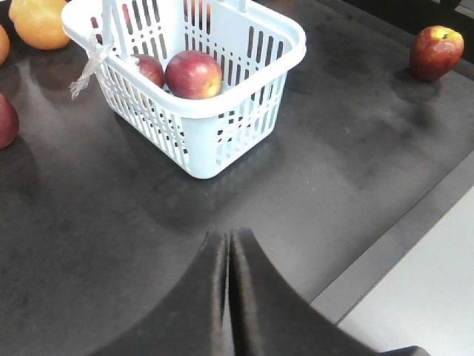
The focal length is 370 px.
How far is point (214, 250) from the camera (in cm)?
9.8
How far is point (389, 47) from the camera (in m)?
0.659
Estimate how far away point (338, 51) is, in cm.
65.2
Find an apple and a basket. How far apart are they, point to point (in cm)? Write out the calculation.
Apple: pixel (438, 46), depth: about 54.4 cm
Basket: pixel (255, 44), depth: about 47.4 cm
Gap across the image: about 27.7 cm
Depth gap = 54.4 - 47.4 = 7.0 cm
Straight-line distance = sqrt(gap across the image^2 + depth gap^2) = sqrt(27.7^2 + 7.0^2) = 28.6 cm
